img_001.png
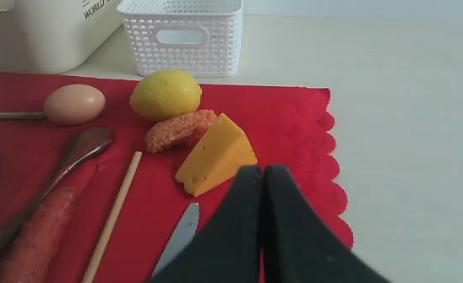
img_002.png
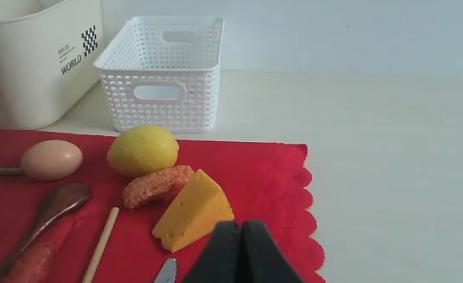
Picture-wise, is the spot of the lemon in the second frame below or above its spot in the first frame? below
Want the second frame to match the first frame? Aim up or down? down
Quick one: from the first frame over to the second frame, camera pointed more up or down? up
